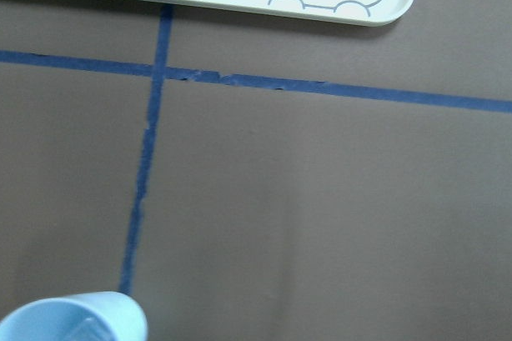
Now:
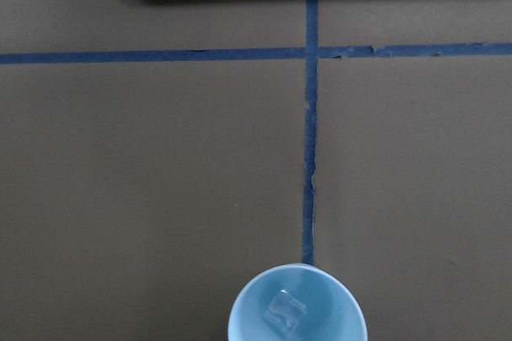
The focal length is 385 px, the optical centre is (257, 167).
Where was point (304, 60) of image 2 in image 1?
[150, 78]
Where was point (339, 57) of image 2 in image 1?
[186, 79]
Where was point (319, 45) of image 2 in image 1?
[167, 65]
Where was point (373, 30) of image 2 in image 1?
[223, 57]
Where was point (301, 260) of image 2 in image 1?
[116, 288]
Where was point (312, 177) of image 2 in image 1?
[141, 200]
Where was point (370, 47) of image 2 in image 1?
[217, 73]
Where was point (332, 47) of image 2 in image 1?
[179, 69]
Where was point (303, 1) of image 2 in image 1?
[158, 18]
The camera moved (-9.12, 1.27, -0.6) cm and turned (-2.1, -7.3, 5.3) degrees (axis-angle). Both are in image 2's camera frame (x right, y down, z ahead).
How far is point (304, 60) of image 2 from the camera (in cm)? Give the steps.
Same point in image 1: (150, 78)
Lens distortion: small
Without the rotation = (150, 78) rotated by (2.1, 7.3, -5.3) degrees = (192, 74)
Shift in x = 192 − 304 = -112 px
Pixels from centre = 192 − 257 = -65 px
Depth = (focal length × move right − pixels from centre × move ahead) ÷ shift = (385 × (-9.12) − (-65) × (-0.6)) ÷ (-112) = (-3511.2 − 39) ÷ (-112) = -3550.2 ÷ (-112) = 31.7 cm
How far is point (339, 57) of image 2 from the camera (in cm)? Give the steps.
Same point in image 1: (186, 79)
Lens distortion: small
Without the rotation = (186, 79) rotated by (2.1, 7.3, -5.3) degrees = (227, 70)
Shift in x = 227 − 339 = -112 px
Pixels from centre = 227 − 257 = -30 px
Depth = (focal length × move right − pixels from centre × move ahead) ÷ shift = (385 × (-9.12) − (-30) × (-0.6)) ÷ (-112) = (-3511.2 − 18) ÷ (-112) = -3529.2 ÷ (-112) = 31.5 cm
